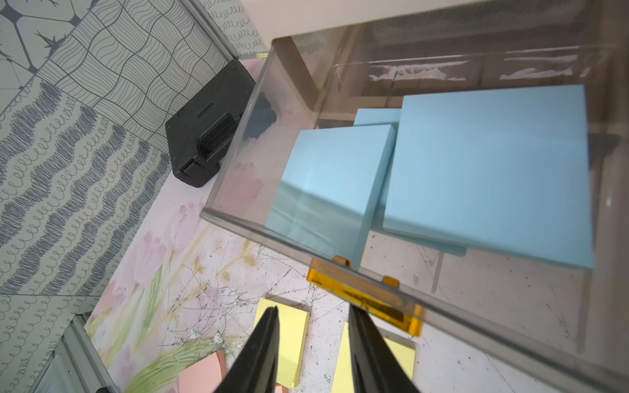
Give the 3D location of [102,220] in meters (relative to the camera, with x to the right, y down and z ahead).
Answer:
(-0.473, 0.058, 0.498)

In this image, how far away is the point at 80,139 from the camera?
442mm

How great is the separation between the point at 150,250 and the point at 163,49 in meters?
0.44

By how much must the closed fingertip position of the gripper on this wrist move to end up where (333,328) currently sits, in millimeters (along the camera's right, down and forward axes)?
(26, 106, 178)

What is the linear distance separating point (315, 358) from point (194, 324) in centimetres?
21.4

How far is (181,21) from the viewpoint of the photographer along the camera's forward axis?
549 millimetres

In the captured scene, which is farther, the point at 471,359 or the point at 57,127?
the point at 57,127

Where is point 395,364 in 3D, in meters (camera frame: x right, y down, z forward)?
(0.024, 0.046, 0.063)

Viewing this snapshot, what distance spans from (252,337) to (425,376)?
236 mm

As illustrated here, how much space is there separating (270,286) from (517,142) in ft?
1.04

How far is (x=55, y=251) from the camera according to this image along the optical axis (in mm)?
448

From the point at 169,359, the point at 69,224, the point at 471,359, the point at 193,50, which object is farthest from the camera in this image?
the point at 193,50

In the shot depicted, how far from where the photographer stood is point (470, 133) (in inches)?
3.83

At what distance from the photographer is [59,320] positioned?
473 millimetres

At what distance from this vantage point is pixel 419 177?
10.2 cm

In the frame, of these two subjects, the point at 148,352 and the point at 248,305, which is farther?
the point at 148,352

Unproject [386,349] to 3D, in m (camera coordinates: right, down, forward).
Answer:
(0.023, 0.045, 0.068)

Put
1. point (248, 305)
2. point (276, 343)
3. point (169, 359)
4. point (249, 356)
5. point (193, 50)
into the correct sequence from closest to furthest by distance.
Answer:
point (249, 356), point (276, 343), point (248, 305), point (169, 359), point (193, 50)

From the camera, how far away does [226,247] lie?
0.39m

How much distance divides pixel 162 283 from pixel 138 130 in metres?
0.34

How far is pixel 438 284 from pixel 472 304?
3.3 centimetres

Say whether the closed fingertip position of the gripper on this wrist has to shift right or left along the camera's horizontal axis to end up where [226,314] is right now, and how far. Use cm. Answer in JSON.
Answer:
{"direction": "left", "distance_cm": 13.1}

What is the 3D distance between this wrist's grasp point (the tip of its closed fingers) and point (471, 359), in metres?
0.22

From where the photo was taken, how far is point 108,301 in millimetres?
469

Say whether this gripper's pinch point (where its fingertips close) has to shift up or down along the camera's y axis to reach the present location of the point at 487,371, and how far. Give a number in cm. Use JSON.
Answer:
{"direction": "down", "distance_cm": 10.5}

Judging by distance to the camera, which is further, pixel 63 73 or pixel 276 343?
pixel 63 73

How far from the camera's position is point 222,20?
571 mm
